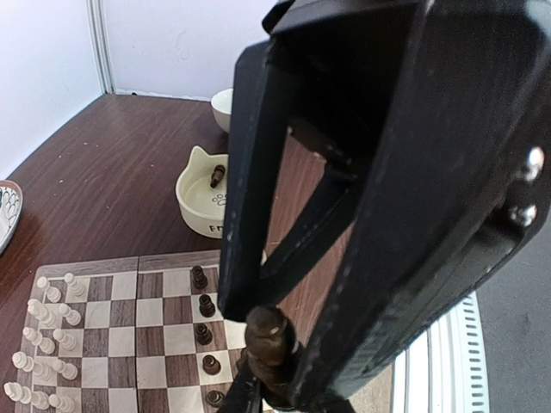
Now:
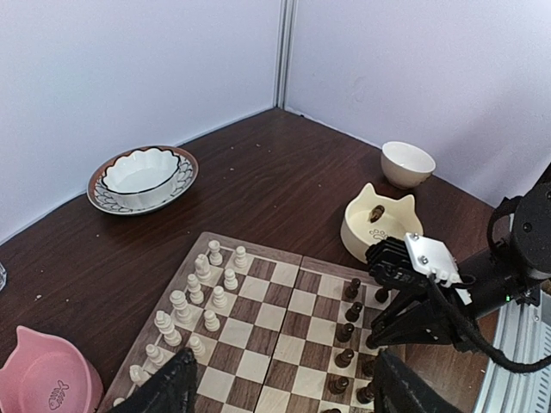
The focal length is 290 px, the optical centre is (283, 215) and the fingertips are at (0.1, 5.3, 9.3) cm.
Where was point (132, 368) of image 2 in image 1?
out of view
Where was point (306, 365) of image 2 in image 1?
[174, 384]
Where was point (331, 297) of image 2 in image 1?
[179, 294]
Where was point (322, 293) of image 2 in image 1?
[168, 294]
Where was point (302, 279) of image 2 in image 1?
[143, 284]
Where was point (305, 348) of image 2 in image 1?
[167, 365]
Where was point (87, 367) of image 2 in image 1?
out of view
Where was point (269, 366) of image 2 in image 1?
[137, 400]
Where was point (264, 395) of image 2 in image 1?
out of view
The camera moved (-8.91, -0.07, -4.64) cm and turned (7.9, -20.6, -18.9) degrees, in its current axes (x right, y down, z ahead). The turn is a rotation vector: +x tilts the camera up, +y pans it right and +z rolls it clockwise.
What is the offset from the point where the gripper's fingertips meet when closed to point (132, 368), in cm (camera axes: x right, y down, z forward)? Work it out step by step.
Same point in image 1: out of view, so can't triangulate
Estimated depth ≈ 21.0 cm
Right of the camera ≈ -13.5 cm
Down from the camera ≈ 13.7 cm
Offset = (right, down, depth) − fingertips = (-13.5, 13.7, 21.0) − (0.1, 5.3, 9.3) = (-13.6, 8.4, 11.7) cm
Would the fingertips close on that exact spot? no
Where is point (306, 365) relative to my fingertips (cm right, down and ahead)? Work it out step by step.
Same point in image 1: (174, 384)
Lens distortion: too large to triangulate
Estimated depth ≈ 26.7 cm
Right of the camera ≈ 2.3 cm
Down from the camera ≈ 15.2 cm
Offset = (right, down, depth) − fingertips = (2.3, 15.2, 26.7) − (0.1, 5.3, 9.3) = (2.2, 9.9, 17.4) cm
Would the fingertips close on that exact spot? no
